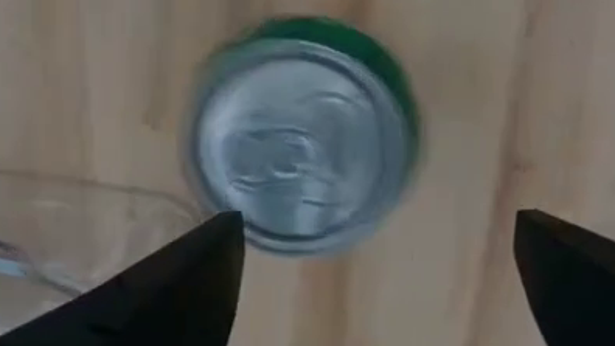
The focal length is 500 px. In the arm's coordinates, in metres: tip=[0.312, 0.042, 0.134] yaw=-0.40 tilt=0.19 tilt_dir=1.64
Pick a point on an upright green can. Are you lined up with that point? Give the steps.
Upright green can: at (303, 143)
Where the gripper would land: (375, 214)
Offset right in the image ≈ -0.017 m
Offset up in the image ≈ 0.018 m
Image right, in the arm's axes = (cos(yaw), sin(yaw)) = (cos(-0.40), sin(-0.40)) = (0.921, -0.389)
Image up, in the arm's axes = (-sin(yaw), cos(yaw)) = (0.389, 0.921)
Move = offset right × image right + offset up × image up = -0.017 × (0.921, -0.389) + 0.018 × (0.389, 0.921) = (-0.009, 0.023) m
New position = tip + move = (0.312, 0.042) + (-0.009, 0.023) = (0.303, 0.065) m
Distance to move = √((-0.009)² + 0.023²) = 0.025 m
Lined up (within 0.02 m)? 0.025 ≥ 0.02, so no
